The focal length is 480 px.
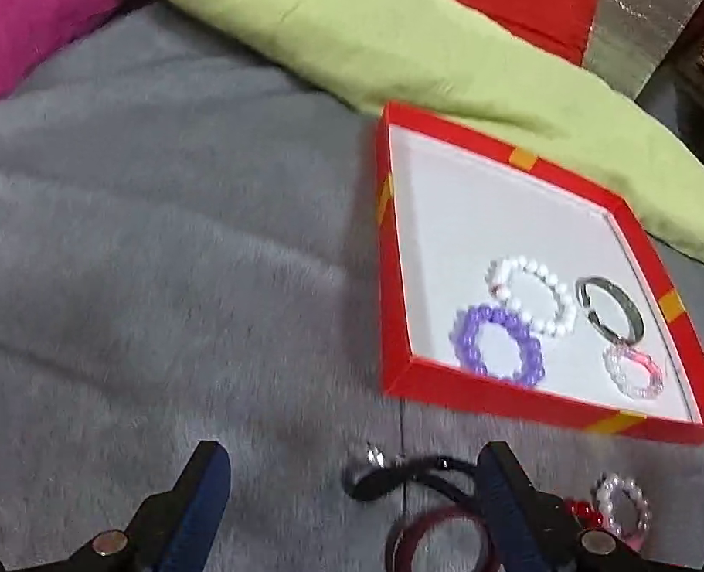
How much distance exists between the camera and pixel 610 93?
50.5cm

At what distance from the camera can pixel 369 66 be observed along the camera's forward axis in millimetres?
381

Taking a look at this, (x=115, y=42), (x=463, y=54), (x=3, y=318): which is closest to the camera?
(x=3, y=318)

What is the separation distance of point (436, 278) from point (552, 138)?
276 millimetres

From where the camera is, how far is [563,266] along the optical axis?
341 millimetres

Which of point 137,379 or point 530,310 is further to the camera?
point 530,310

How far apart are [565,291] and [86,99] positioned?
373 mm

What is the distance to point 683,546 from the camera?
205mm

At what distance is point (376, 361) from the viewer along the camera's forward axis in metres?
0.228

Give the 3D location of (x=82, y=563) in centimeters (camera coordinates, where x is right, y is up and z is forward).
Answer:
(-4.7, -4.6, 6.1)

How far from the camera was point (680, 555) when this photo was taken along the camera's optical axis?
0.655ft

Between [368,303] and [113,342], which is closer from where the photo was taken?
[113,342]

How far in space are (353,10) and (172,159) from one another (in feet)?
0.696

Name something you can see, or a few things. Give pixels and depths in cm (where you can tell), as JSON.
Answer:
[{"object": "red box", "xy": [535, 401], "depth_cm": 21.4}, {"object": "purple bead bracelet", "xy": [498, 342]}, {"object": "metal bangle", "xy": [608, 304]}, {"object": "pale bead bracelet", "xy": [625, 500]}, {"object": "white bead bracelet", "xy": [532, 293]}, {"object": "green pillow", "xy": [351, 22], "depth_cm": 36.2}]

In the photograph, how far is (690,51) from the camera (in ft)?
2.500

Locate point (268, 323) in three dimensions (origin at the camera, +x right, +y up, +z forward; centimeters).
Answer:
(-3.9, -1.7, 22.1)

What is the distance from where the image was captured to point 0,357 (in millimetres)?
159

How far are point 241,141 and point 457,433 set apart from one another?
238mm
